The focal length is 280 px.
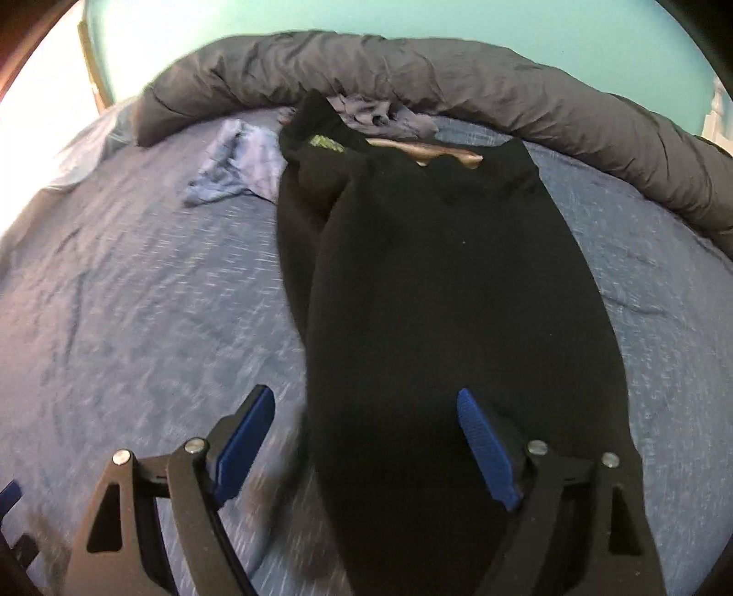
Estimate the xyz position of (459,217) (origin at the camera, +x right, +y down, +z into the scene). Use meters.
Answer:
(0.081, -0.084, 0.225)

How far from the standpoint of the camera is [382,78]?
0.39 meters

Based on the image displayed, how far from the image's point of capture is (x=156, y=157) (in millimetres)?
427

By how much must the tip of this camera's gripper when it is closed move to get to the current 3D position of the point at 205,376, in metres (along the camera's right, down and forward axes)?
(-0.106, 0.004, 0.029)

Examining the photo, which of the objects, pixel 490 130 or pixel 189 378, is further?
pixel 490 130

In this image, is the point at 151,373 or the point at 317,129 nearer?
the point at 151,373

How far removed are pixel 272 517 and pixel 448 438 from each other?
0.10m

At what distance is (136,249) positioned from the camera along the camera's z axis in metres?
0.24

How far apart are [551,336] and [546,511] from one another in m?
0.13

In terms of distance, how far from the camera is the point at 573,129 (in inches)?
12.89

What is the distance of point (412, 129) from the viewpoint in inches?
13.90

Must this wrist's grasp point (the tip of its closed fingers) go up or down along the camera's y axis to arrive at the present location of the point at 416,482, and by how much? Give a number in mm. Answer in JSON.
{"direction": "down", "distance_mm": 34}

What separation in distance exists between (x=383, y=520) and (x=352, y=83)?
61.6 centimetres

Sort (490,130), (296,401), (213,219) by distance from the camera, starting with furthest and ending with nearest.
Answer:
(490,130) > (213,219) > (296,401)

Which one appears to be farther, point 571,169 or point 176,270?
point 571,169

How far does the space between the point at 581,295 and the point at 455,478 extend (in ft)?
0.57

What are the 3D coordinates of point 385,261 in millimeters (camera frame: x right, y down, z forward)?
(10, -27, 142)

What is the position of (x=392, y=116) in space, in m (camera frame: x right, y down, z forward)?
(0.044, -0.331, 0.387)

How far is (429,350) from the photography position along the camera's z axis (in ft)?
0.41

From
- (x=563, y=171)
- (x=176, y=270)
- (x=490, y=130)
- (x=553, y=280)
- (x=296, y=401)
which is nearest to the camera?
(x=296, y=401)

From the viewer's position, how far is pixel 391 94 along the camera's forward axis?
40.6 cm

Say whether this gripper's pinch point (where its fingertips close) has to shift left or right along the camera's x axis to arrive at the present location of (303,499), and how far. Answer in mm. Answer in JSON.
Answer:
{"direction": "left", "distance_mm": 33}

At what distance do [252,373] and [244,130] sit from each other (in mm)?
287

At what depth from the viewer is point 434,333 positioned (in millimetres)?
129

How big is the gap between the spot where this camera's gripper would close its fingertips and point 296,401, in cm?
4.8

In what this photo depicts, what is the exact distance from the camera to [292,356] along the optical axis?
16.7cm

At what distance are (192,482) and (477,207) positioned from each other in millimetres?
276
